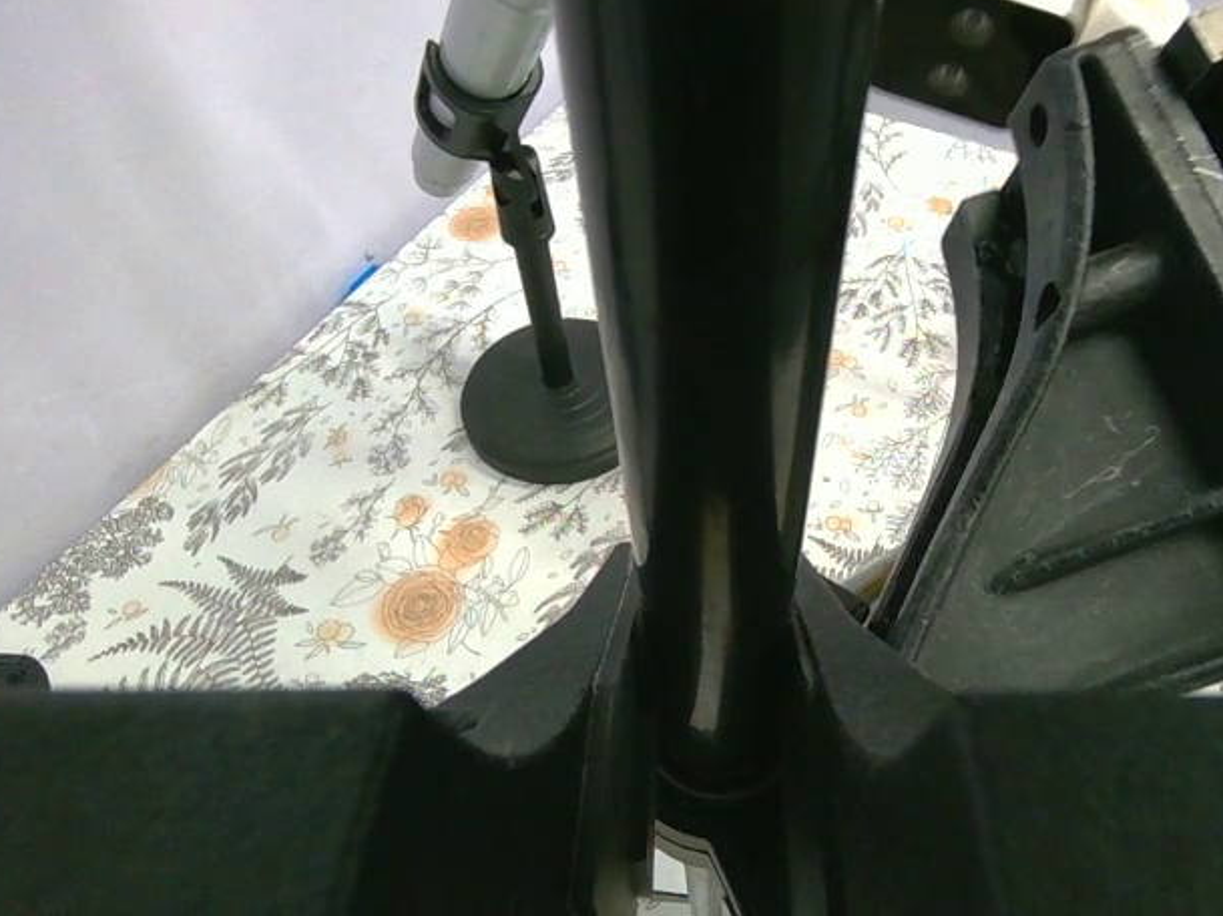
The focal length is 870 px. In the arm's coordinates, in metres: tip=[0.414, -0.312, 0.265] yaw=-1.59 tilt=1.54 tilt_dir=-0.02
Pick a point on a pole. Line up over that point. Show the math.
Pole: pixel (717, 254)
Spot straight below the gripper: (724, 880)
Gap right in the image ≈ 0.002 m
Gap up in the image ≈ -0.028 m (as if seen from straight overhead; perspective puts the point's pixel above the landing spot)
Image right, in the arm's axes = (cos(yaw), sin(yaw)) = (cos(-1.59), sin(-1.59)) = (-0.019, -1.000)
Image up, in the arm's axes = (-sin(yaw), cos(yaw)) = (1.000, -0.019)
Move = gap right × image right + gap up × image up = 0.002 × (-0.019, -1.000) + (-0.028) × (1.000, -0.019) = (-0.028, -0.001) m
Target = tip + move = (0.414, -0.312) + (-0.028, -0.001) = (0.386, -0.313) m
Distance to move = √((-0.028)² + (-0.001)²) = 0.028 m
Lined up before moving (within 0.02 m)? 0.028 ≥ 0.02, so no
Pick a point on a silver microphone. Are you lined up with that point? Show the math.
Silver microphone: pixel (488, 23)
Spot straight below the gripper: (724, 880)
Gap right in the image ≈ -0.078 m
Gap up in the image ≈ 0.205 m
Image right, in the arm's axes = (cos(yaw), sin(yaw)) = (cos(-1.59), sin(-1.59)) = (-0.019, -1.000)
Image up, in the arm's axes = (-sin(yaw), cos(yaw)) = (1.000, -0.019)
Move = gap right × image right + gap up × image up = -0.078 × (-0.019, -1.000) + 0.205 × (1.000, -0.019) = (0.206, 0.074) m
Target = tip + move = (0.414, -0.312) + (0.206, 0.074) = (0.620, -0.238) m
Distance to move = √(0.206² + 0.074²) = 0.219 m
Lined up (within 0.02 m)? 0.219 ≥ 0.02, so no
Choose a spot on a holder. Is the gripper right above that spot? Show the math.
Holder: pixel (539, 404)
Spot straight below the gripper: (724, 880)
Gap right in the image ≈ -0.103 m
Gap up in the image ≈ 0.233 m
Image right, in the arm's axes = (cos(yaw), sin(yaw)) = (cos(-1.59), sin(-1.59)) = (-0.019, -1.000)
Image up, in the arm's axes = (-sin(yaw), cos(yaw)) = (1.000, -0.019)
Move = gap right × image right + gap up × image up = -0.103 × (-0.019, -1.000) + 0.233 × (1.000, -0.019) = (0.235, 0.099) m
Target = tip + move = (0.414, -0.312) + (0.235, 0.099) = (0.649, -0.213) m
Distance to move = √(0.235² + 0.099²) = 0.255 m
Lined up (within 0.02 m)? 0.255 ≥ 0.02, so no
